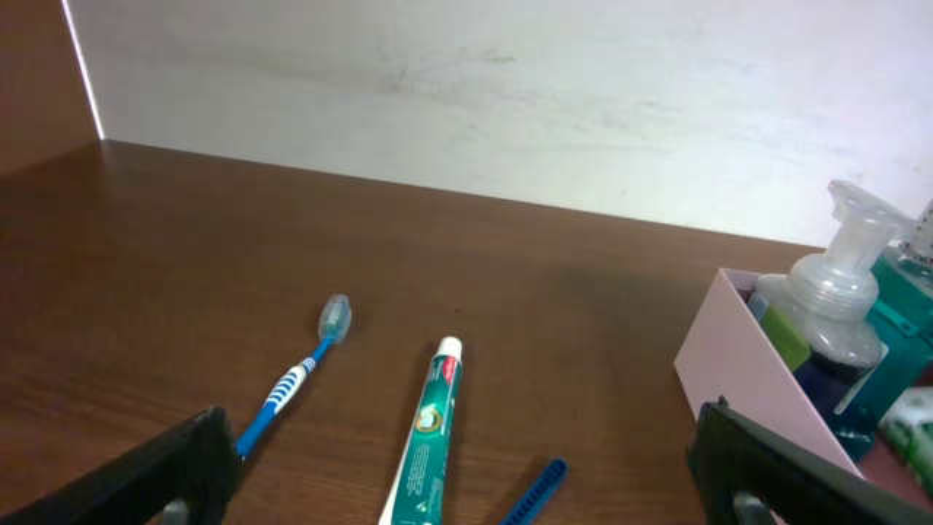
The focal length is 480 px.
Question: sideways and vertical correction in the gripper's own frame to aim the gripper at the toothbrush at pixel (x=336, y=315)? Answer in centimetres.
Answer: The sideways and vertical offset from the gripper's axis to the toothbrush at pixel (x=336, y=315) is 9.7 centimetres left and 11.6 centimetres down.

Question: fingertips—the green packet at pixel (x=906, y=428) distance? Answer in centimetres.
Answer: About 36.5 centimetres from the green packet at pixel (x=906, y=428).

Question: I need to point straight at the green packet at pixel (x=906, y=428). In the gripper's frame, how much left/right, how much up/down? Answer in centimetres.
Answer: To center the green packet at pixel (x=906, y=428) on the tool axis, the gripper moves 28.7 centimetres right and 16.0 centimetres down.

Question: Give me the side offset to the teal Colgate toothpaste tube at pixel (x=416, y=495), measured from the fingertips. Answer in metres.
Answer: Maybe 0.026 metres left.

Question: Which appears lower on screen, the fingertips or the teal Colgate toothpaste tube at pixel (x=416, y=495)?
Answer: The teal Colgate toothpaste tube at pixel (x=416, y=495) is lower in the picture.

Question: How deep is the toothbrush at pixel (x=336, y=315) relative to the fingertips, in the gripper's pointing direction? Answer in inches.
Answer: About 8.9 inches along the axis.

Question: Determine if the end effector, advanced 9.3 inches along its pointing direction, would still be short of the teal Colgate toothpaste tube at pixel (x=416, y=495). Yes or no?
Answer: no

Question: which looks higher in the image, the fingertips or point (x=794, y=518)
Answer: The fingertips are higher in the image.

